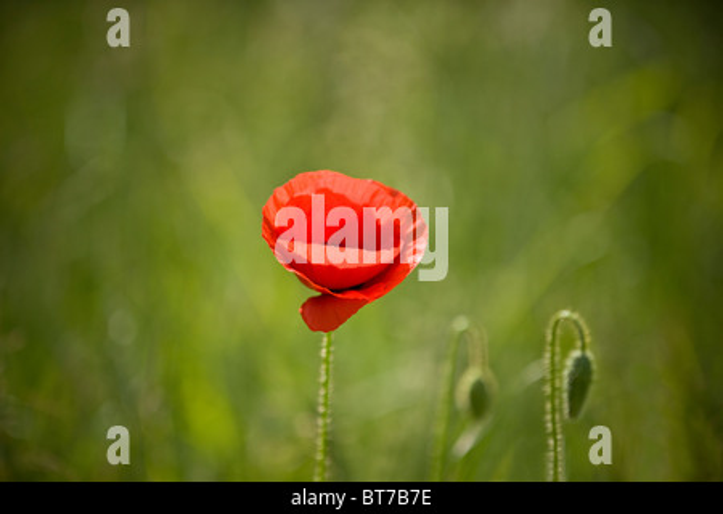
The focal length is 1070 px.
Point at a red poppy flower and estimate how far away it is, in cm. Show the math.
Location: (343, 241)
Edge pixels: (264, 208), (413, 269)
Apparent size = √((413 − 264)² + (269 − 208)²) = 161 px
True size ≈ 4.8 cm
Distance = focal length × true size ÷ apparent size = 1070 × 4.8 ÷ 161 = 31.9 cm
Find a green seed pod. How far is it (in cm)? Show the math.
Location: (577, 383)
Edge pixels: (572, 418), (582, 352)
Apparent size = √((582 − 572)² + (418 − 352)²) = 67 px
True size ≈ 2.3 cm
Distance = focal length × true size ÷ apparent size = 1070 × 2.3 ÷ 67 = 36.7 cm
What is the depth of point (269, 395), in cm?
48.1
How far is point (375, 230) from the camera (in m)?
0.326
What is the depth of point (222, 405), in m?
0.469
